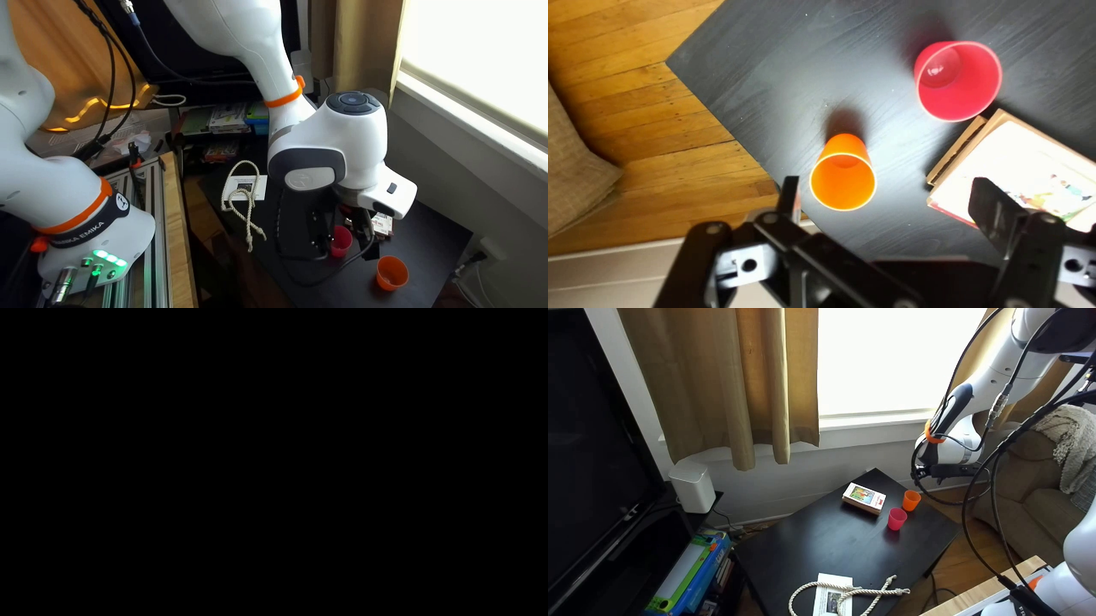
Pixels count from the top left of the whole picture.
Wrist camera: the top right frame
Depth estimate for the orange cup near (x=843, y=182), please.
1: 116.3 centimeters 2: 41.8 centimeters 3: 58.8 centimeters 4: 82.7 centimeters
2
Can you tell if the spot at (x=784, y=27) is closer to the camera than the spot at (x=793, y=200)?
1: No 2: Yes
1
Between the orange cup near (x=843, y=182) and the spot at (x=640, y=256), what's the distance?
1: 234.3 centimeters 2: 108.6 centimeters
2
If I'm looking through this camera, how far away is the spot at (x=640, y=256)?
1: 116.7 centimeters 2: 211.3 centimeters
1
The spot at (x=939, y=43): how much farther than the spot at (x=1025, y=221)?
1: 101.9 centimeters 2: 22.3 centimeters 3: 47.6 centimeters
2
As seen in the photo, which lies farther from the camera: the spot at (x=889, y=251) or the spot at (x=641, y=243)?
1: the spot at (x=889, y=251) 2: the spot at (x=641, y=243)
2
